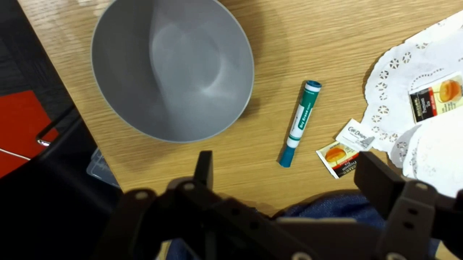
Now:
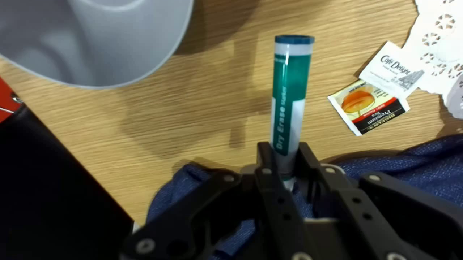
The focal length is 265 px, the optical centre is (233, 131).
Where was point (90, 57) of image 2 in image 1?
[171, 122]
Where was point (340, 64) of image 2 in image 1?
[323, 130]
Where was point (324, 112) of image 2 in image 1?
[313, 161]
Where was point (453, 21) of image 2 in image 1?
[387, 109]
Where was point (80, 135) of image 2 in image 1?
[134, 173]
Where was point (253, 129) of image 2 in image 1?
[263, 172]
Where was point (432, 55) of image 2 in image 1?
[378, 128]
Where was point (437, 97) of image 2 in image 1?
[384, 153]
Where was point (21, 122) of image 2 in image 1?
[44, 163]
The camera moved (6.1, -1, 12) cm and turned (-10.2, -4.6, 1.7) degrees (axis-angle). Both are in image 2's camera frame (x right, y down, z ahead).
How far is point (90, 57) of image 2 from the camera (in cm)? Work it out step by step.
Same point in image 1: (171, 122)
Lens distortion: small
Corrected for the turn = (171, 122) rotated by (10.2, 4.6, -1.7) degrees = (191, 76)
Disparity in x = 191 - 90 = 101 px
Pixels from centre = 191 - 233 = -42 px
Depth = (focal length · move right - pixels from centre · move ahead) / disparity = (265 · 6.1 - (-42) · 12) / 101 = (1616.5 - (-504)) / 101 = 2120.5 / 101 = 21.0 cm
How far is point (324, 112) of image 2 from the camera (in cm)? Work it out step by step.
Same point in image 1: (313, 161)
Lens distortion: small
Corrected for the turn = (313, 161) rotated by (10.2, 4.6, -1.7) degrees = (337, 111)
Disparity in x = 337 - 324 = 13 px
Pixels from centre = 337 - 233 = 104 px
Depth = (focal length · move right - pixels from centre · move ahead) / disparity = (265 · 6.1 - 104 · 12) / 13 = (1616.5 - 1248) / 13 = 368.5 / 13 = 28.3 cm
